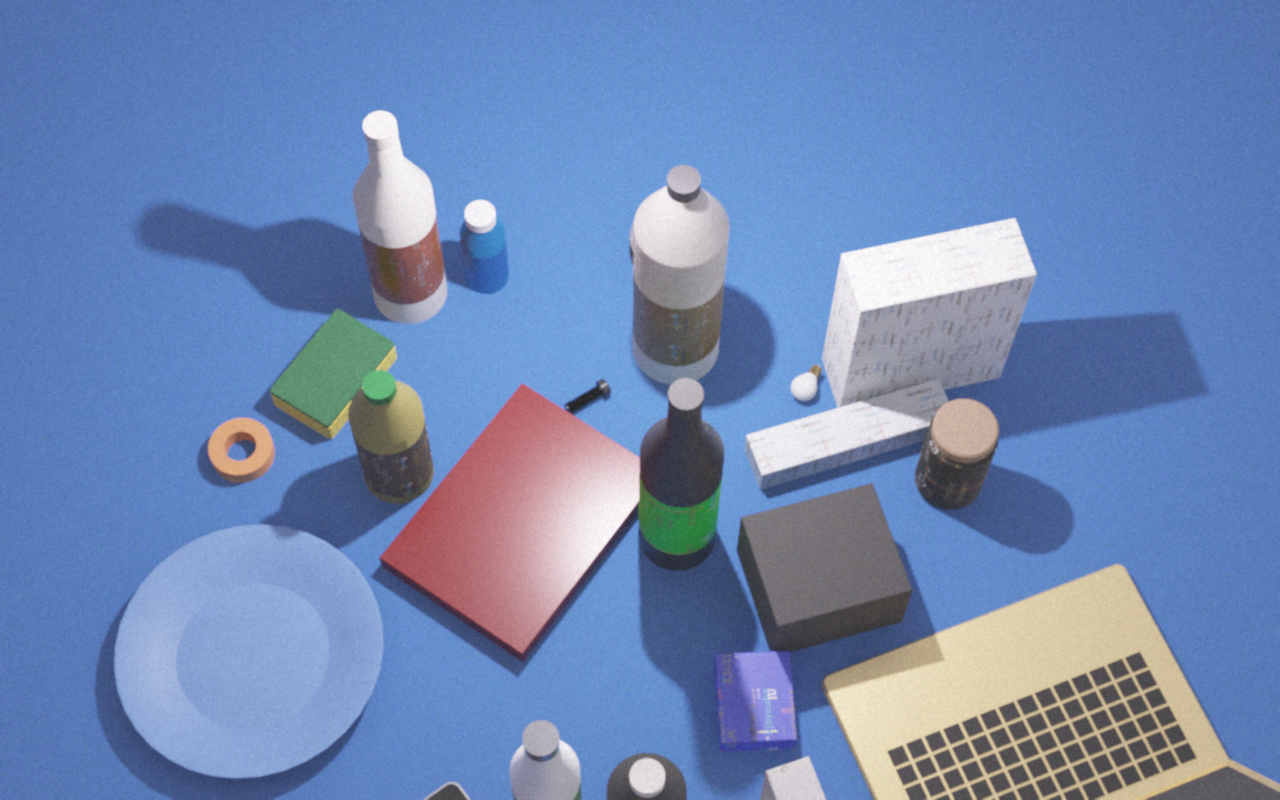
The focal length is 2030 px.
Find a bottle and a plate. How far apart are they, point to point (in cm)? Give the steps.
Bottle: at (680, 482), depth ≈ 178.7 cm
Plate: at (248, 651), depth ≈ 191.4 cm
Offset across the image ≈ 43.8 cm
Depth offset = 191.4 - 178.7 = 12.7 cm
Total distance = √(offset across the image² + depth offset²) = √(43.8² + 12.7²) = 45.6 cm
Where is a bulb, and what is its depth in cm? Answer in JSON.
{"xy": [806, 384], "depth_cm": 202.4}
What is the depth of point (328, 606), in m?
1.93
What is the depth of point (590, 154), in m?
2.18
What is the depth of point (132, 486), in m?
2.00
